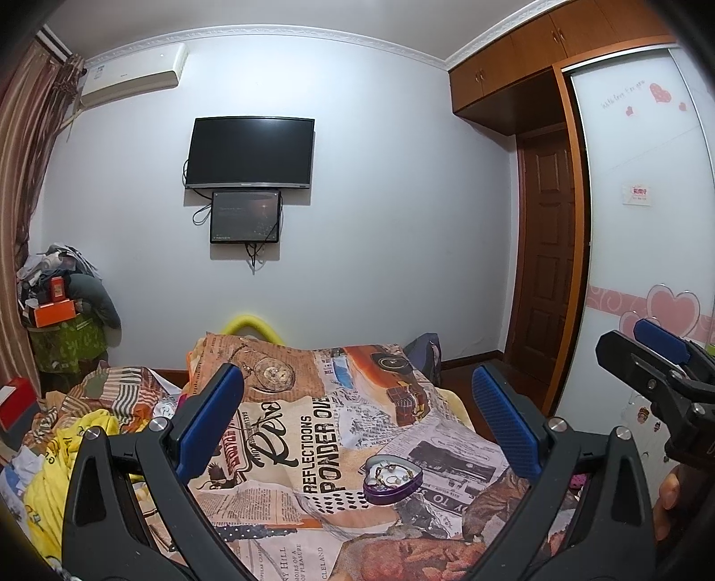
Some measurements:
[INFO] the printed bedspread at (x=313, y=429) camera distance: 0.52 metres.
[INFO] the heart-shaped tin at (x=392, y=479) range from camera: 0.37 metres.
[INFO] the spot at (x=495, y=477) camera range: 0.35 metres.
